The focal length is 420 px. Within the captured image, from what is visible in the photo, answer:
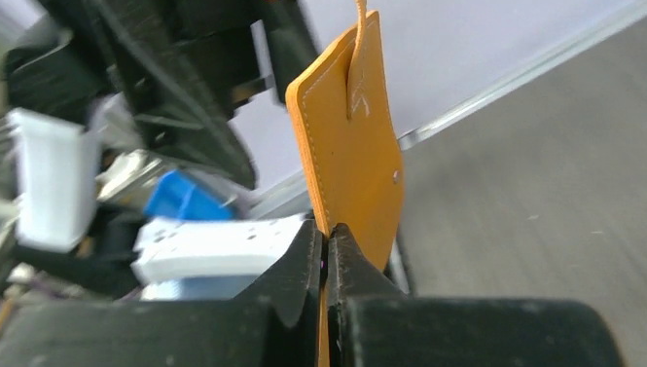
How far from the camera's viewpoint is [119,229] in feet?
1.558

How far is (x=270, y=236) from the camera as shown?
47.8cm

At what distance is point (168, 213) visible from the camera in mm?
891

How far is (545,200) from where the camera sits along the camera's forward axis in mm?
499

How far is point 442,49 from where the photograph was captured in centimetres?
68.1

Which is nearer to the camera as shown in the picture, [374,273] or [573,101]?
[374,273]

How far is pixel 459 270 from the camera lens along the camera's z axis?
516mm

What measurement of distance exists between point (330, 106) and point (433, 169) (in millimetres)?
535

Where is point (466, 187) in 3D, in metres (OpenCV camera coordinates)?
(0.199, 0.005, 0.580)

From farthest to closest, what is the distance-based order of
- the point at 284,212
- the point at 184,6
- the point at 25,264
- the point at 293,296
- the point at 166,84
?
the point at 284,212, the point at 25,264, the point at 184,6, the point at 166,84, the point at 293,296

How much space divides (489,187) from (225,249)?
0.350 meters

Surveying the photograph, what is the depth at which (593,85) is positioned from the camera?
1.801ft

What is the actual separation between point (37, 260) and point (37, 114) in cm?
18.1

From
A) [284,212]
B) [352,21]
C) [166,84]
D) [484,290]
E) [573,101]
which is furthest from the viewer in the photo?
[284,212]

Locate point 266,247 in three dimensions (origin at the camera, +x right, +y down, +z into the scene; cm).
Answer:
(-6.3, 7.1, 46.8)

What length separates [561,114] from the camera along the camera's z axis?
21.79 inches

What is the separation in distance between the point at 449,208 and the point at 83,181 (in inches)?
17.26

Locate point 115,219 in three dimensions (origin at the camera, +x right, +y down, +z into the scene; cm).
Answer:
(-23.6, 4.1, 48.1)

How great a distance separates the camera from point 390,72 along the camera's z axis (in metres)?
0.705

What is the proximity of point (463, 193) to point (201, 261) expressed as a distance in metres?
0.353

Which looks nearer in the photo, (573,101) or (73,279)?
(73,279)

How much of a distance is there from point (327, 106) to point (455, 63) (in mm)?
644
